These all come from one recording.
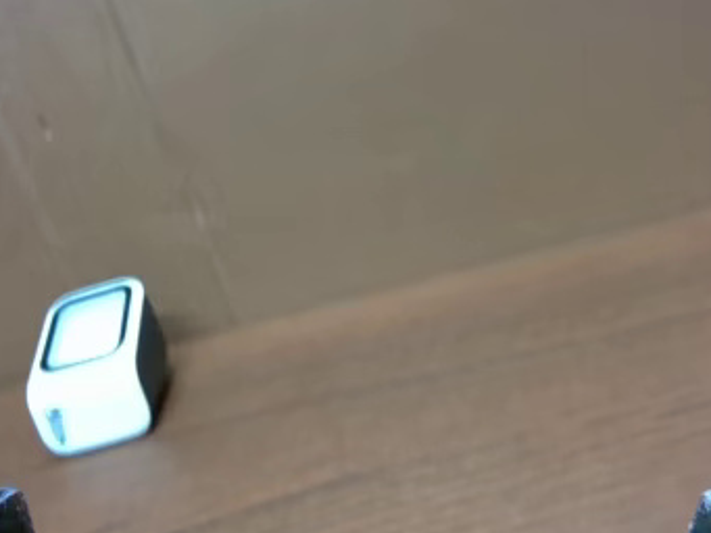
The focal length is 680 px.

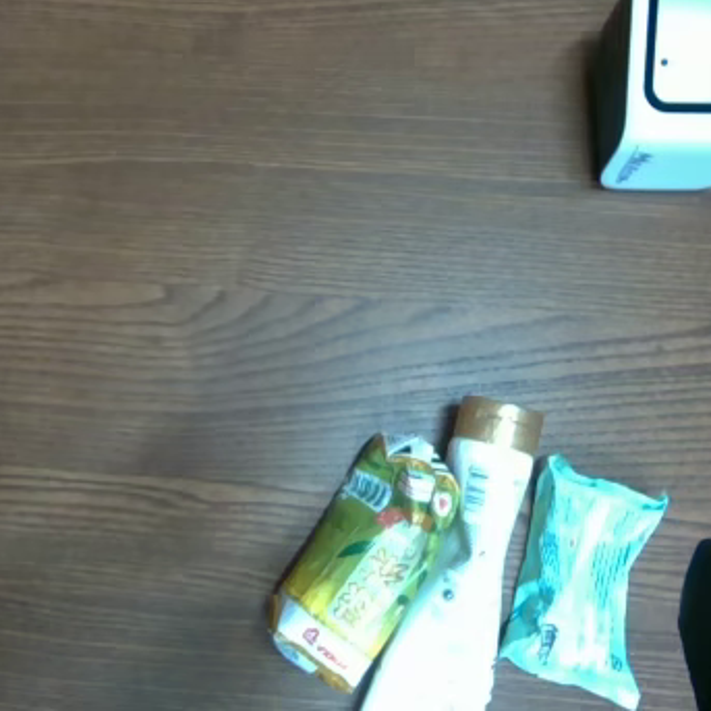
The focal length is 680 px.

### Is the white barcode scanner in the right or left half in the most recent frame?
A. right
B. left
A. right

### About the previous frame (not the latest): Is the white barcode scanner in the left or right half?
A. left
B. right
A. left

